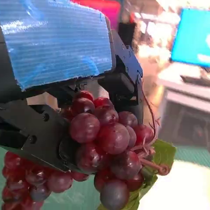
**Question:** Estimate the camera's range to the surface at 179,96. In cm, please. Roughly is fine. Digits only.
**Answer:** 126

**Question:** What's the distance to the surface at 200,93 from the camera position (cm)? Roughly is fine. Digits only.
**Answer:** 117

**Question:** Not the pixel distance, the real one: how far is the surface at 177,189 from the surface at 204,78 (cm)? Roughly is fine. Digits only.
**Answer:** 127

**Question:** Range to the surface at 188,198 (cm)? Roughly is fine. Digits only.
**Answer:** 30

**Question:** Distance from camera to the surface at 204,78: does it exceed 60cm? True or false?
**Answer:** true

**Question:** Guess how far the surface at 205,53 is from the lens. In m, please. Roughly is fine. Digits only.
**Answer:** 1.19

